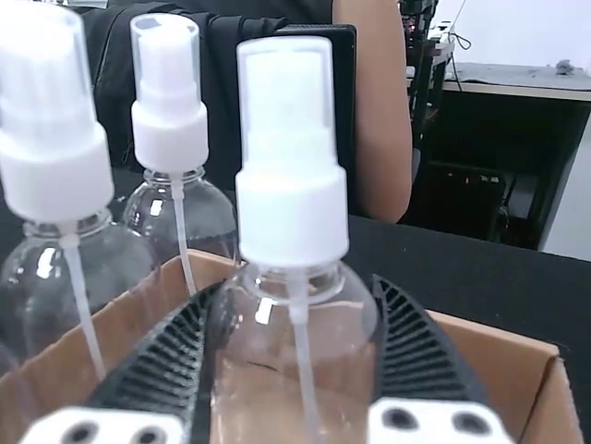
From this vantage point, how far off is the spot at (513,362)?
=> 0.145 m
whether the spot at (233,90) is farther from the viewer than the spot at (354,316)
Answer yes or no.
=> yes
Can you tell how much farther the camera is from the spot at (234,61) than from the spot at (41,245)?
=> 0.341 m
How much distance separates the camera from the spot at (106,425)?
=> 0.075 m
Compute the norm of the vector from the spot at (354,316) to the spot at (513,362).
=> 0.079 m
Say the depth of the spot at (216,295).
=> 0.111 m
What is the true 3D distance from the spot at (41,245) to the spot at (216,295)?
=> 0.043 m
